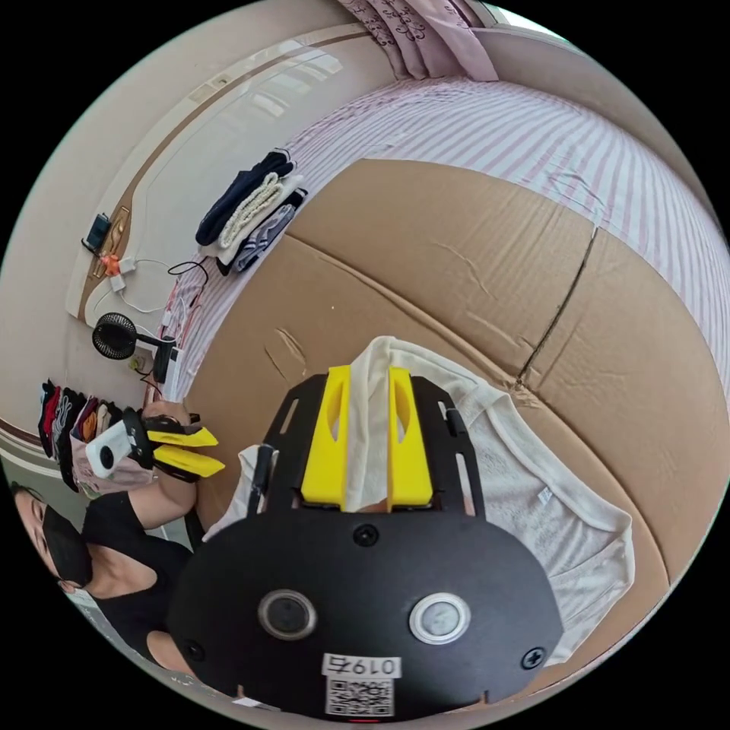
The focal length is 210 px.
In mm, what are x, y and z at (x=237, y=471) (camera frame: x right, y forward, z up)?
(-273, 401, -213)

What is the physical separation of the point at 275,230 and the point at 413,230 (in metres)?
0.462

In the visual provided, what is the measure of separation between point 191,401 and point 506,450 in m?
0.830

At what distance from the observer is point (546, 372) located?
7.85 inches

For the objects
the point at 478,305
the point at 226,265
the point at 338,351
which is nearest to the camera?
the point at 478,305

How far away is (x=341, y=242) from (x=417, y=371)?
1.016 ft

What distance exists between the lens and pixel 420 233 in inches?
12.15

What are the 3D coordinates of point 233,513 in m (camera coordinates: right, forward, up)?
(-0.283, 0.366, -0.305)

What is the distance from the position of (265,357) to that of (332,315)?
17.5cm

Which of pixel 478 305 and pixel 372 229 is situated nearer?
pixel 478 305

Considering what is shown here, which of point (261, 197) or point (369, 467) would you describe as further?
point (261, 197)

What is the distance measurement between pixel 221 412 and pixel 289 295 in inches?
13.10

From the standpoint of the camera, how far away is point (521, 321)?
8.74 inches

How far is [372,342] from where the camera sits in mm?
293

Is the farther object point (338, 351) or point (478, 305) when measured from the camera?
point (338, 351)

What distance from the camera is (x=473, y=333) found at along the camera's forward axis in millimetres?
250

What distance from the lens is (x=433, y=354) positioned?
10.33 inches

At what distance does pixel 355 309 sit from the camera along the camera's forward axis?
0.340 m

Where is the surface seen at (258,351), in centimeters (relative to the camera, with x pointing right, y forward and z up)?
(-22.3, 43.6, 5.2)

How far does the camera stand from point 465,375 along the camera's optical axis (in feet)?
0.784

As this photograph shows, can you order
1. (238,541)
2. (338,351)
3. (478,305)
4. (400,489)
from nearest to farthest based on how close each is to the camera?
(238,541) → (400,489) → (478,305) → (338,351)

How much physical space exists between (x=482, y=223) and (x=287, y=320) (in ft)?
1.297

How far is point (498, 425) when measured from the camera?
0.209 metres
